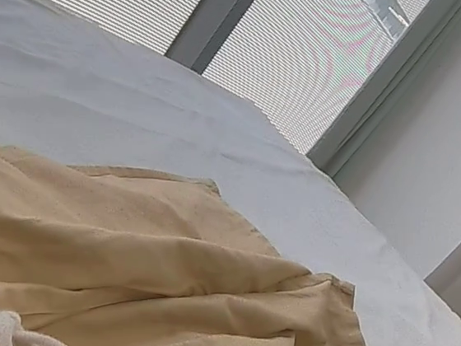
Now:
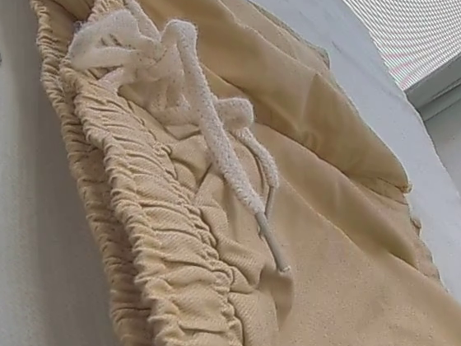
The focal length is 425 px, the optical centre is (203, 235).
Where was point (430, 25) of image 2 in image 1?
[322, 76]
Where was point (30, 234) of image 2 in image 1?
out of view
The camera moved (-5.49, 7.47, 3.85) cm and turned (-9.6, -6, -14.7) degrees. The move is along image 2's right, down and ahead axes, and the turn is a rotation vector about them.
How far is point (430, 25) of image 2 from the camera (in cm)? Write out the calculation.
Match in image 1: (322, 76)
Lens distortion: too large to triangulate
Depth by eye: about 161.1 cm
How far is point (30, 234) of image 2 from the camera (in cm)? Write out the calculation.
Match in image 1: out of view, so can't triangulate
Depth by eye: about 13.9 cm
